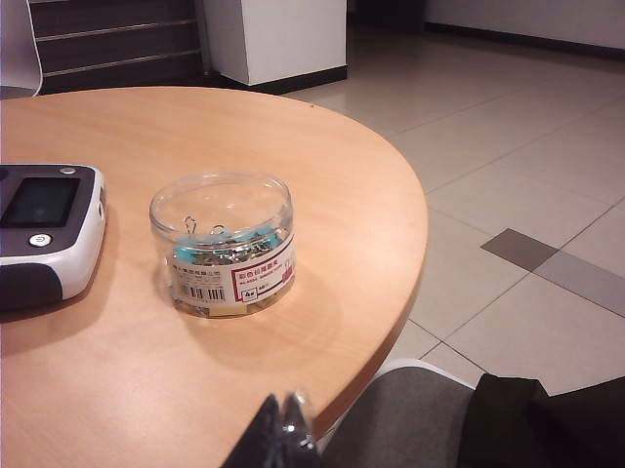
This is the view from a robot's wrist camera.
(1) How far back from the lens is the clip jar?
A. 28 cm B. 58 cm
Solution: A
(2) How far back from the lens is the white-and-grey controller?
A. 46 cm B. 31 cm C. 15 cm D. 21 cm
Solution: B
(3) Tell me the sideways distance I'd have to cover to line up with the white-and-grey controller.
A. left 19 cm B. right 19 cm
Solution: A
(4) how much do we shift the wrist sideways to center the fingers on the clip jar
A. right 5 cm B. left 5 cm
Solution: B
